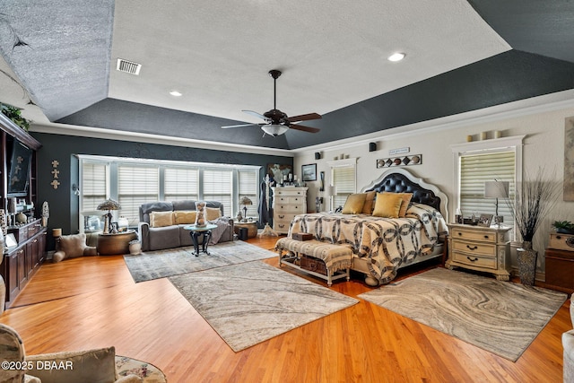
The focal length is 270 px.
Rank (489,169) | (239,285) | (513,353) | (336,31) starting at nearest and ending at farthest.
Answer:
(513,353)
(336,31)
(239,285)
(489,169)

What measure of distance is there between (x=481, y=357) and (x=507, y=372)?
18 cm

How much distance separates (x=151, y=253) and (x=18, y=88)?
3.53m

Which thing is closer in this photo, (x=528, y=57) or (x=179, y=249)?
(x=528, y=57)

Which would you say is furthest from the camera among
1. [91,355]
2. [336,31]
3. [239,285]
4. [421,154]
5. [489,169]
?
[421,154]

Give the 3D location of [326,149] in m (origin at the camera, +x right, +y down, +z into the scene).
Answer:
(1.11, -1.17, 7.44)

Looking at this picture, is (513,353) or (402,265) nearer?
(513,353)

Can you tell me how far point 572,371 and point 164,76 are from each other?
466 centimetres

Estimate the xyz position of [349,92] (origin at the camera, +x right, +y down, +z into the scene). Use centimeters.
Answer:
(102, -162, 441)

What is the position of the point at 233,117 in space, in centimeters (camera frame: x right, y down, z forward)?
(-114, -159, 575)

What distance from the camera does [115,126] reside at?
5367 mm

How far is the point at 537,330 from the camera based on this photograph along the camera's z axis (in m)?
2.48

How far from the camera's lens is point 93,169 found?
19.4 feet

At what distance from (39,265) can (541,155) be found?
8.07 meters

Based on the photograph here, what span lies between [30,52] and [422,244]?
5305mm

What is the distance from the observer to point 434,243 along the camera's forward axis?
4.54 metres

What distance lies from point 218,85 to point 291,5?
2.07 meters

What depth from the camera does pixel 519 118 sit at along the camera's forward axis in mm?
4102

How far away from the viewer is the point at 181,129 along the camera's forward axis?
595cm

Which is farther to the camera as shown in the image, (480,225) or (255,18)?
(480,225)

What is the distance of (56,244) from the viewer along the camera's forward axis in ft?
16.7

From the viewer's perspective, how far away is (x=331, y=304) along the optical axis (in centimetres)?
308

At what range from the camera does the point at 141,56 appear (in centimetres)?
314
